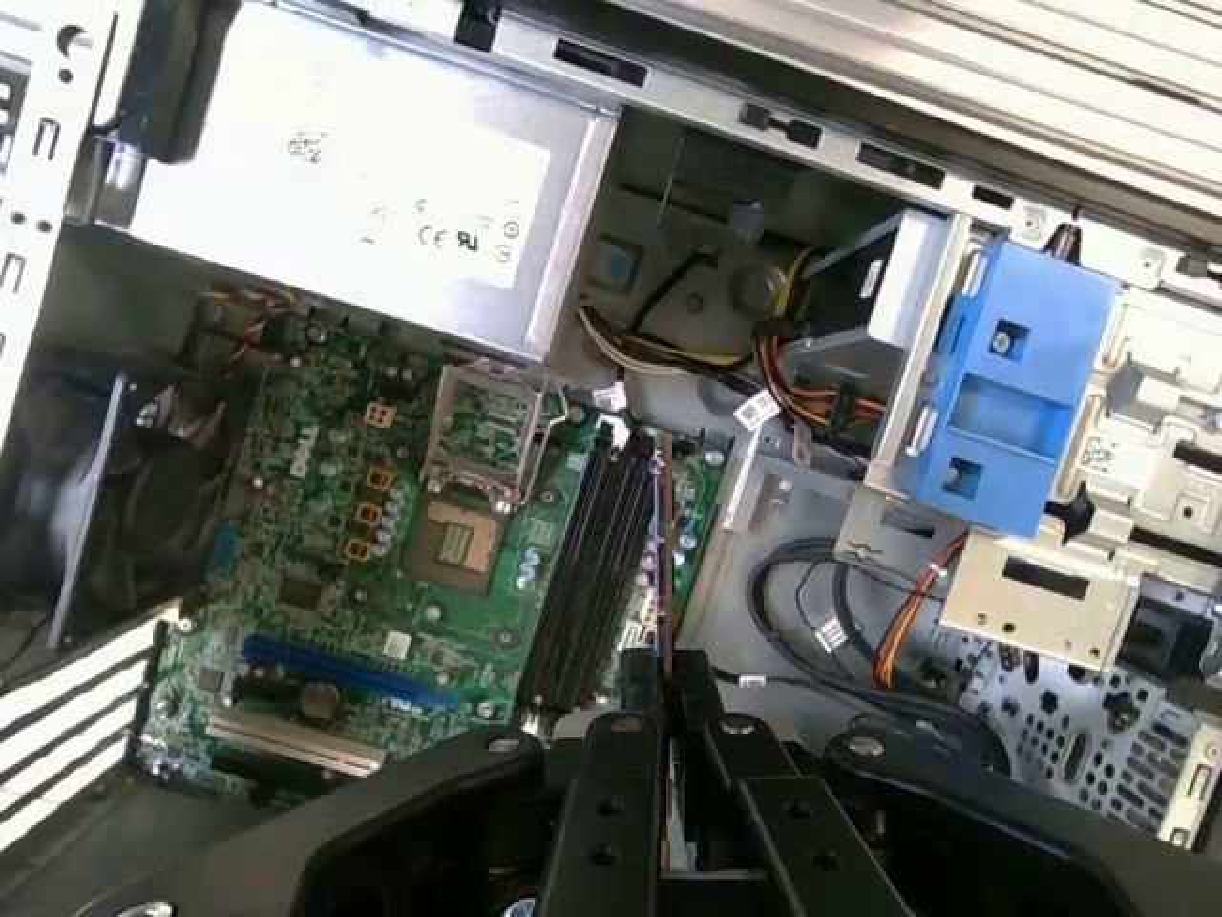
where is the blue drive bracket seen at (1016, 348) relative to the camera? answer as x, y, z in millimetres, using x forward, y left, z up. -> (227, -123, 36)
